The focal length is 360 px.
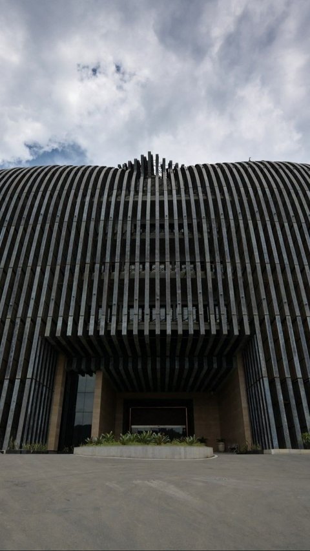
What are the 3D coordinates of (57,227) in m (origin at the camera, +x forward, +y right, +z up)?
(26.61, -7.26, 3.57)

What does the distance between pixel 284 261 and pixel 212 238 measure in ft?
17.1

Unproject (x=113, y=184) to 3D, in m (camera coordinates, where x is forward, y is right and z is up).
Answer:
(30.08, -3.46, 7.68)

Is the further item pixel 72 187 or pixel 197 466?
pixel 72 187

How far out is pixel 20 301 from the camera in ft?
77.8

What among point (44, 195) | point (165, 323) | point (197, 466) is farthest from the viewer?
point (44, 195)

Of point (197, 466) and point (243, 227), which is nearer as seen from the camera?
point (197, 466)

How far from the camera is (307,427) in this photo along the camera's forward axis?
19.7 m

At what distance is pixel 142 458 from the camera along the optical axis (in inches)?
587

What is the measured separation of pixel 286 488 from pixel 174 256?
19654mm

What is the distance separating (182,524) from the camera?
504 centimetres

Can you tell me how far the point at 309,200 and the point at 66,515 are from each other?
1081 inches

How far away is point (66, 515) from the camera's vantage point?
17.8 ft

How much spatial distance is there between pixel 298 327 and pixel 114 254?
13472mm

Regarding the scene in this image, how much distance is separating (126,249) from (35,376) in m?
10.5

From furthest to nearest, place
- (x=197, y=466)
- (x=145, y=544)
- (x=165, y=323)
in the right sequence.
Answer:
(x=165, y=323) > (x=197, y=466) > (x=145, y=544)

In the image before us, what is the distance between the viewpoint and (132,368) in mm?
25312

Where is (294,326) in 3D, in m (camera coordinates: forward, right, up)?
(22.91, 8.98, -3.28)

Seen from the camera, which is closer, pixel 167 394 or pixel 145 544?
pixel 145 544

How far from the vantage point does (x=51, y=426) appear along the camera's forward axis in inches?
923

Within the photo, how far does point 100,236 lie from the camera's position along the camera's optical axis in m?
26.3

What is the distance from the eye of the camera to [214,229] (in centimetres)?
2592

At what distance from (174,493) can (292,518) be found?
2.25 metres
